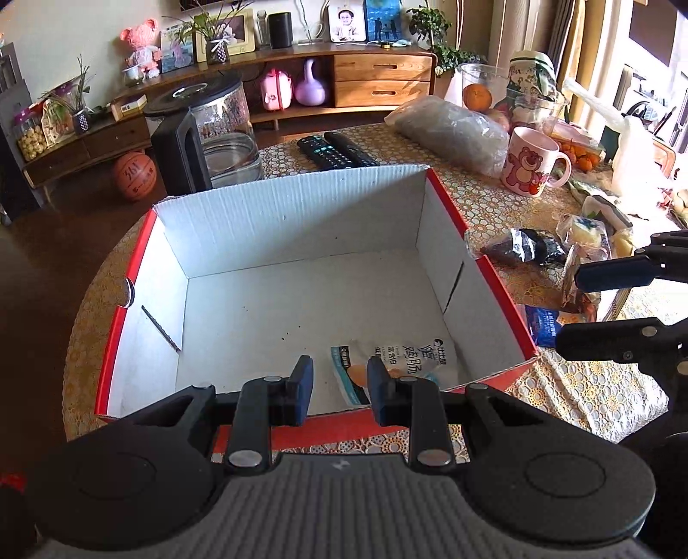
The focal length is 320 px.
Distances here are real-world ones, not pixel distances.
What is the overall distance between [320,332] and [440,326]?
11.7 cm

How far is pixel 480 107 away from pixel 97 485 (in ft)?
2.26

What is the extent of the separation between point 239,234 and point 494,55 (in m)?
1.85

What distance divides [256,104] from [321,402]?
68.34 inches

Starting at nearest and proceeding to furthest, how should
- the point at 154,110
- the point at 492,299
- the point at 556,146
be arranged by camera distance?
the point at 492,299, the point at 154,110, the point at 556,146

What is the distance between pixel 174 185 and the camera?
0.28 m

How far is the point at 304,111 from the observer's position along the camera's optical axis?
146.9cm

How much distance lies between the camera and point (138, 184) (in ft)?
3.92

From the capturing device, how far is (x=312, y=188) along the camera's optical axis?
29.5 cm

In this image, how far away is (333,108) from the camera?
1464 mm

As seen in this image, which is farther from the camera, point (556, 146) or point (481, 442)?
point (556, 146)

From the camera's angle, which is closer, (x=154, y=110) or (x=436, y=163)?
(x=154, y=110)

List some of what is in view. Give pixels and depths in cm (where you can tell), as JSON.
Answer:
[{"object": "pink bear mug", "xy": [533, 164], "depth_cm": 40.2}, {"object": "glass kettle", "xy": [211, 138]}, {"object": "red cardboard box", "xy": [501, 288], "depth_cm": 20.2}, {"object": "white snack packet", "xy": [409, 361], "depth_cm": 27.1}, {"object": "grey plastic bag", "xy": [452, 129], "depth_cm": 46.8}, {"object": "blue packet", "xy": [543, 323], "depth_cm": 28.7}]

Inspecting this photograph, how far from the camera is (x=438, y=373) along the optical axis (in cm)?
26.2

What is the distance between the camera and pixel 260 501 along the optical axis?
47mm

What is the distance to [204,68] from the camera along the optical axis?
1230mm

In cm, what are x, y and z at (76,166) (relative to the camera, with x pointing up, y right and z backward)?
(71.0, -156.1, -132.3)

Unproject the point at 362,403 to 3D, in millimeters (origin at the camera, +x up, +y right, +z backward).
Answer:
(-91, 17, -240)
